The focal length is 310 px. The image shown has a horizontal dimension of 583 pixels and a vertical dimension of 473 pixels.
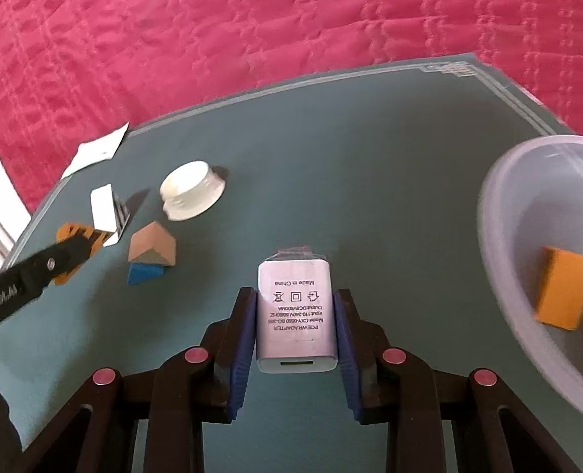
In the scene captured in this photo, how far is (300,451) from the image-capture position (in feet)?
0.41

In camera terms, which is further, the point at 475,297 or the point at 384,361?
the point at 475,297

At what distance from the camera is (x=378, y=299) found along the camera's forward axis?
0.564ft

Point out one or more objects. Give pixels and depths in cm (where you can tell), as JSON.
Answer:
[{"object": "brown triangular block", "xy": [154, 250], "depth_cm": 21.7}, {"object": "clear plastic bowl", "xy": [518, 197]}, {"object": "white power adapter", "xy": [295, 318], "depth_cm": 11.0}, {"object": "orange block", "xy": [564, 290]}]

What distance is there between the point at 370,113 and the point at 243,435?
327 millimetres

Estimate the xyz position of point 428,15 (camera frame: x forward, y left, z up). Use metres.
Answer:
(0.362, -0.219, 0.347)

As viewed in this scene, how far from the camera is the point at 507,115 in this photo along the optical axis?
0.857ft

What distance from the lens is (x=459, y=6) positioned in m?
0.34

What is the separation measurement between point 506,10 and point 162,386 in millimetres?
624

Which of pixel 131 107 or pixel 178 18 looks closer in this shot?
pixel 178 18

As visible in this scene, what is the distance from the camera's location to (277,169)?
0.29m

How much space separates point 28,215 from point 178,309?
92.2cm

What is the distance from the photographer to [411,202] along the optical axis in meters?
0.22

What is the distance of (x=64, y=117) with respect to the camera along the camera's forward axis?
509 mm

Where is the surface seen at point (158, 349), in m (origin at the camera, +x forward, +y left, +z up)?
(0.183, 0.088, -0.076)

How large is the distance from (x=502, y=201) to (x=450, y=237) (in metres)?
0.04

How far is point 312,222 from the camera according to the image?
229mm
